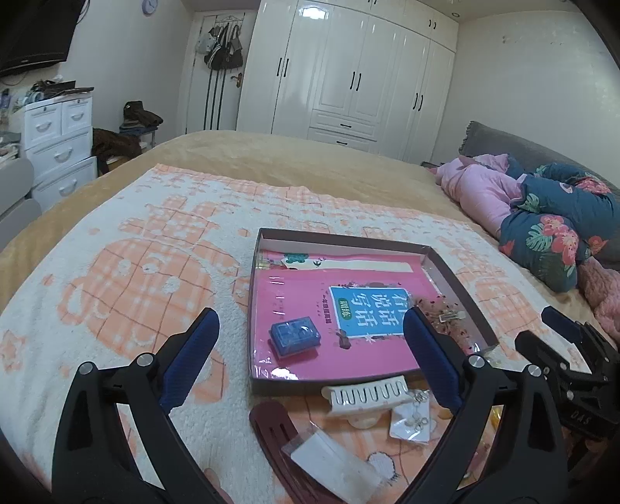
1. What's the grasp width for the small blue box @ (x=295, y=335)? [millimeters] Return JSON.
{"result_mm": 46}
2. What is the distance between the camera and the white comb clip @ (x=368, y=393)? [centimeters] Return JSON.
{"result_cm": 16}
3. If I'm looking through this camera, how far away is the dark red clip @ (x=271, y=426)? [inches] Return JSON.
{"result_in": 5}
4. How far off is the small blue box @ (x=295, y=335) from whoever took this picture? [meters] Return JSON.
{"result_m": 0.21}
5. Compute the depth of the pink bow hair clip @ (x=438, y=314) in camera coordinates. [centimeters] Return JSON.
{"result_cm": 27}
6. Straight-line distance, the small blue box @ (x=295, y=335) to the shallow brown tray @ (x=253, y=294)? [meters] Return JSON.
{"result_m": 0.06}
